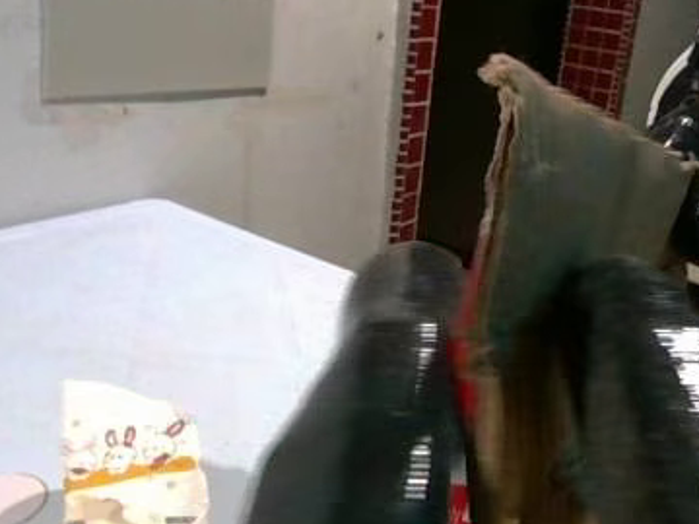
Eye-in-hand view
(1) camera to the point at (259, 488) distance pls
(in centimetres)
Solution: About 7.1 cm.
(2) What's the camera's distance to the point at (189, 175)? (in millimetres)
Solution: About 963 mm.
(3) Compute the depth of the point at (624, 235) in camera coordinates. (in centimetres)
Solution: About 10.0 cm.
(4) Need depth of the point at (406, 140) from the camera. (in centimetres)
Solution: About 122.7 cm.
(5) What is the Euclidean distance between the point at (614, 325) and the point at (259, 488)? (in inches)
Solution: About 1.4 in.
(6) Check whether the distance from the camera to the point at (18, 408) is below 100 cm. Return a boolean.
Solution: True
